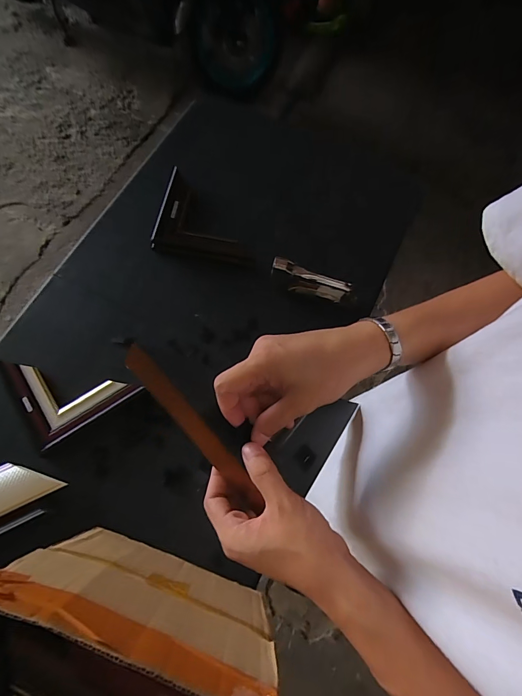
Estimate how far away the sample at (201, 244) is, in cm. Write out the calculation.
Endpoints: (172, 170), (251, 265)
Actual size ≈ 25.8 cm
Size in the image = sqrt((251 - 172)^2 + (265 - 170)^2) = 124 px
Focal length ≈ 350 px
Depth = focal length * actual size / size in the image = 350 * 25.8 / 124 = 72.8 cm
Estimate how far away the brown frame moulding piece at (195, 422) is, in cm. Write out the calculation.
Endpoints: (125, 346), (264, 509)
Actual size ≈ 19.2 cm
Size in the image = sqrt((264 - 125)^2 + (509 - 346)^2) = 214 px
Depth = focal length * actual size / size in the image = 350 * 19.2 / 214 = 31.4 cm
